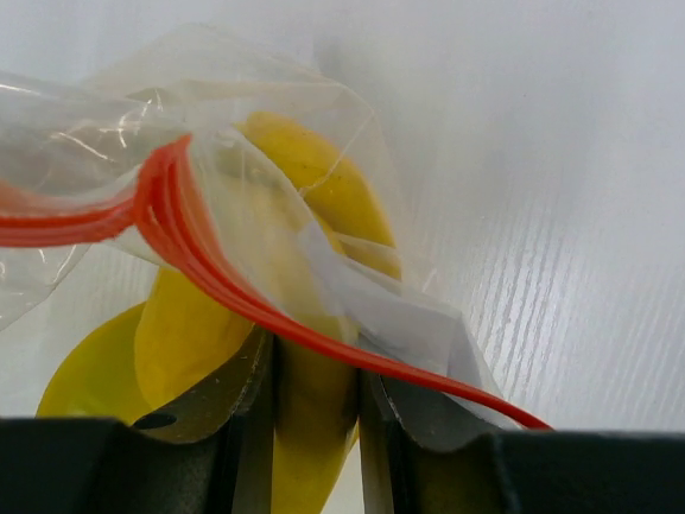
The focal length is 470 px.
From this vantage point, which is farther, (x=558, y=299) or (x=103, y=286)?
(x=103, y=286)

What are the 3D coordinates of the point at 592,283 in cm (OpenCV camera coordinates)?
(11.6, 1.2, 21.6)

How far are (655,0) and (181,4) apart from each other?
0.721ft

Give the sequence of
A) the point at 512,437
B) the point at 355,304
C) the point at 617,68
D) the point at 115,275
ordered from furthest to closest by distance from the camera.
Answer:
the point at 115,275, the point at 617,68, the point at 355,304, the point at 512,437

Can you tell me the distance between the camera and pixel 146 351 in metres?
0.147

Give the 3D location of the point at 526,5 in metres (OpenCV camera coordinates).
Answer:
(0.083, -0.114, 0.212)

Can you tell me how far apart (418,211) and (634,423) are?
0.466 feet

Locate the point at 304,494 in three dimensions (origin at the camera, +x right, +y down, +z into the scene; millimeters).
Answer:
(-10, 65, 126)

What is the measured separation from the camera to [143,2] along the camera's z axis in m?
0.235

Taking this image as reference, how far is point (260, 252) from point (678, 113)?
19.8 cm

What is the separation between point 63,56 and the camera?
242mm

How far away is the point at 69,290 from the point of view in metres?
0.249

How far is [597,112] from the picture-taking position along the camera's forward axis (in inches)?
8.32

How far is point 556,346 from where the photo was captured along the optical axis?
22.0 cm

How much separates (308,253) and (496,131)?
135 mm

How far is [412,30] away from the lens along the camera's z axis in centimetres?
22.0

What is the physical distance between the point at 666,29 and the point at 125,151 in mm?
242

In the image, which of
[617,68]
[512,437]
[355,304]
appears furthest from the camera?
[617,68]

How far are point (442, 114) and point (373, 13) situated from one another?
0.190 feet

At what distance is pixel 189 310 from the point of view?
144 mm

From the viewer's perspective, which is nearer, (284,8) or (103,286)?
(284,8)

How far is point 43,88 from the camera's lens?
23.3 centimetres

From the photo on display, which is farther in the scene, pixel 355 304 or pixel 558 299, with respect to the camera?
pixel 558 299
